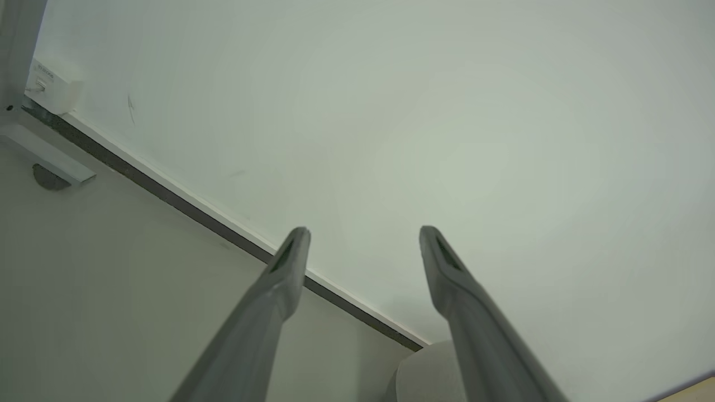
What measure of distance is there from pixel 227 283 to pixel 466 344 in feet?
2.34

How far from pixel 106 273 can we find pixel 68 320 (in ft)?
0.33

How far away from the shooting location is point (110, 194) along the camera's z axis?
603mm

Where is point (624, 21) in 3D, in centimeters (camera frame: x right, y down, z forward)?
(52.5, -37.8, 49.5)

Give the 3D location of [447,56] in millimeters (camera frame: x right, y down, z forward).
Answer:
(178, -314, 536)

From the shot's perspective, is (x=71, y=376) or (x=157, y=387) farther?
(x=157, y=387)

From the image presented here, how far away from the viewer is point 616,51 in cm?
52.3

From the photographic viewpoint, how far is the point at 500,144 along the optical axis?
2.038 feet

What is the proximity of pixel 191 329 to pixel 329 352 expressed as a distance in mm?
358

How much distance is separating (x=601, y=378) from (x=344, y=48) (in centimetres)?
159.2

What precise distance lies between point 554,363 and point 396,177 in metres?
1.03

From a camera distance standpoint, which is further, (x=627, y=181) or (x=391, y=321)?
(x=391, y=321)

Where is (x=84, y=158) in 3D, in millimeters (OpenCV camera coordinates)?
(-635, -128, 603)

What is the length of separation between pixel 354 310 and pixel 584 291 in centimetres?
74.0

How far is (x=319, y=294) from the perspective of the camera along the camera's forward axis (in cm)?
85.0

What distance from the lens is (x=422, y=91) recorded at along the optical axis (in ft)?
1.86

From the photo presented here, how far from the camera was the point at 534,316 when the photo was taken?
90.3 centimetres

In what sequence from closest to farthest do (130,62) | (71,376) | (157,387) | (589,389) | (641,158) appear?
(71,376)
(157,387)
(130,62)
(641,158)
(589,389)

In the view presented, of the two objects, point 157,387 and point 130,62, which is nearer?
point 157,387

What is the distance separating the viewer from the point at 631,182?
660mm

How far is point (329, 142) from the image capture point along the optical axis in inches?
24.43

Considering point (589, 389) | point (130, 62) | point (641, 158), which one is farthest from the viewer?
point (589, 389)

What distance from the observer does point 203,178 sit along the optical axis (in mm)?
664
